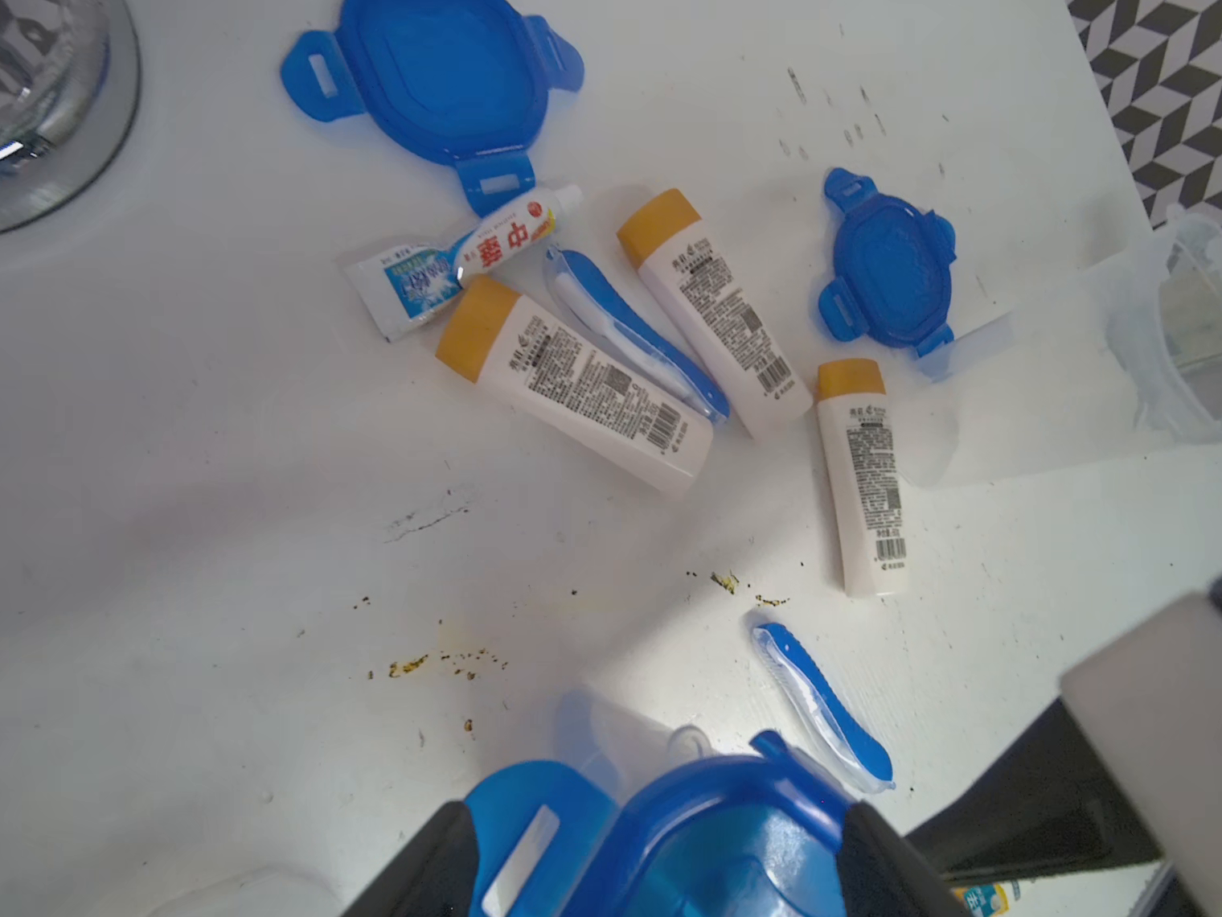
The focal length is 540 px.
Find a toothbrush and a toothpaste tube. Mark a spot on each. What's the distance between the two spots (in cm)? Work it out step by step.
Toothbrush: at (863, 755), depth ≈ 28.1 cm
Toothpaste tube: at (408, 280), depth ≈ 22.1 cm
Gap across the image ≈ 29.5 cm
Depth gap = 28.1 − 22.1 = 6.0 cm
Total distance = √(gap across the image² + depth gap²) = √(29.5² + 6.0²) = 30.1 cm
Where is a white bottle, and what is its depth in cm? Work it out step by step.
Position in the image: (510, 347)
Edge pixels: (453, 313), (705, 456)
Apparent size = √((705 − 453)² + (456 − 313)²) = 290 px
Real size ≈ 12.2 cm
Depth = focal length × real size ÷ apparent size = 540 × 12.2 ÷ 290 = 22.7 cm
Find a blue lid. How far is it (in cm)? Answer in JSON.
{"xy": [445, 65], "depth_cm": 23.7}
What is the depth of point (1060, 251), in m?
0.403
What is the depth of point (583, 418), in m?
0.234
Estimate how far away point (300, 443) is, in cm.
21.0
